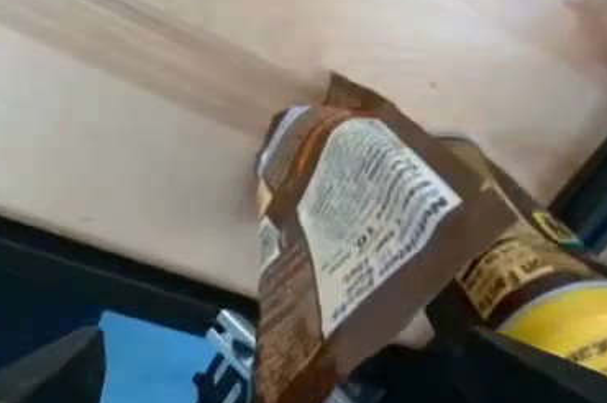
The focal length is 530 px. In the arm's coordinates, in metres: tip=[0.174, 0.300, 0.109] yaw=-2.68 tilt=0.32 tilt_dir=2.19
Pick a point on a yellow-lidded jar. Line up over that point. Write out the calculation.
Yellow-lidded jar: pixel (579, 315)
Where the gripper would land: (288, 350)
Gap right in the picture ≈ 0.067 m
Gap up in the picture ≈ -0.002 m
Picture right, in the arm's axes = (cos(yaw), sin(yaw)) = (cos(-2.68), sin(-2.68)) = (-0.895, -0.445)
Picture up, in the arm's axes = (-sin(yaw), cos(yaw)) = (0.445, -0.895)
Move = gap right × picture right + gap up × picture up = 0.067 × (-0.895, -0.445) + (-0.002) × (0.445, -0.895) = (-0.061, -0.028) m
New position = tip + move = (0.174, 0.300) + (-0.061, -0.028) = (0.113, 0.272) m
Length of the move = √((-0.061)² + (-0.028)²) = 0.067 m
Lined up before moving (within 0.02 m)? 0.067 ≥ 0.02, so no
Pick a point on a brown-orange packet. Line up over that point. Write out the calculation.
Brown-orange packet: pixel (350, 243)
Where the gripper would land: (288, 350)
Gap right in the picture ≈ 0.013 m
Gap up in the picture ≈ 0.016 m
Picture right, in the arm's axes = (cos(yaw), sin(yaw)) = (cos(-2.68), sin(-2.68)) = (-0.895, -0.445)
Picture up, in the arm's axes = (-sin(yaw), cos(yaw)) = (0.445, -0.895)
Move = gap right × picture right + gap up × picture up = 0.013 × (-0.895, -0.445) + 0.016 × (0.445, -0.895) = (-0.005, -0.020) m
New position = tip + move = (0.174, 0.300) + (-0.005, -0.020) = (0.169, 0.280) m
Length of the move = √((-0.005)² + (-0.020)²) = 0.021 m
Lined up before moving (within 0.02 m)? 0.021 ≥ 0.02, so no
